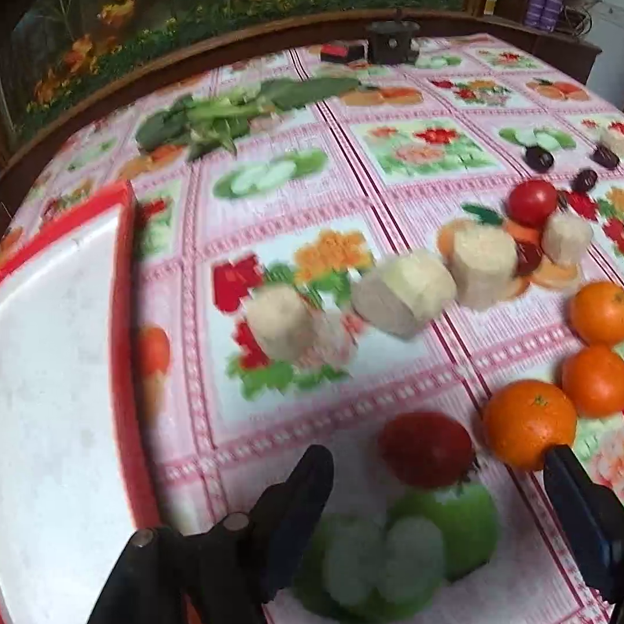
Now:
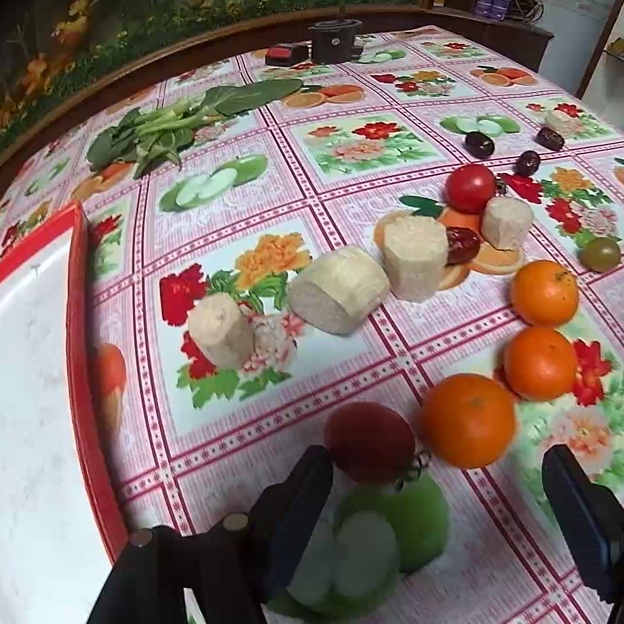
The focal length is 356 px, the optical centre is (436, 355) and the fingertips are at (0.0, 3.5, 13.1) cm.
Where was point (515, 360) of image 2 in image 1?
[572, 377]
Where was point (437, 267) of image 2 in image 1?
[503, 278]
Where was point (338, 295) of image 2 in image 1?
[407, 297]
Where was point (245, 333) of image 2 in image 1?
[304, 328]
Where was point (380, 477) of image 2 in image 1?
[433, 482]
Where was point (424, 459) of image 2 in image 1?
[478, 467]
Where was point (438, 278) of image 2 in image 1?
[502, 288]
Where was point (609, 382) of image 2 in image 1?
out of view
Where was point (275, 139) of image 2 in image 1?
[334, 135]
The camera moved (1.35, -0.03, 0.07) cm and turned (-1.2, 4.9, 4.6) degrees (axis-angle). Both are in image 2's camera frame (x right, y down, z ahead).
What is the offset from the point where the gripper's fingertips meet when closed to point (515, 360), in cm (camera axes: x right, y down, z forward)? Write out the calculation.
In image 1: (572, 377)
Lens distortion: too large to triangulate
Depth by eye ≈ 14.6 cm
Right of the camera = (x - centre x) · depth / focal length = (515 - 436) · 14.6 / 356 = 3.2 cm
Down from the camera = (y - centre y) · depth / focal length = (360 - 355) · 14.6 / 356 = 0.2 cm
From the fingertips = (right, down, depth) - fingertips = (3.2, 0.2, 14.6) - (0.0, 3.5, 13.1) = (3.2, -3.3, 1.5) cm
Between the fingers? no
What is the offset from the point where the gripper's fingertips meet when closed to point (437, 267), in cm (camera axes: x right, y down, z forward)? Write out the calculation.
In image 1: (503, 278)
Lens distortion: small
With the camera's turn undone = (503, 278) rotated by (1.2, -4.9, -4.6) degrees = (466, 267)
Shift in x = 466 - 437 = 29 px
Pixels from centre = 466 - 436 = 30 px
Depth = (focal length · move right - pixels from centre · move ahead) / shift = (356 · 1.35 - 30 · 0.07) / 29 = (480.6 - 2.1) / 29 = 478.5 / 29 = 16.5 cm
Right of the camera = (x - centre x) · depth / focal length = (437 - 436) · 16.5 / 356 = 0.0 cm
Down from the camera = (y - centre y) · depth / focal length = (267 - 355) · 16.5 / 356 = -4.1 cm
From the fingertips = (right, down, depth) - fingertips = (0.0, -4.1, 16.5) - (0.0, 3.5, 13.1) = (0.0, -7.6, 3.4) cm
Between the fingers? no
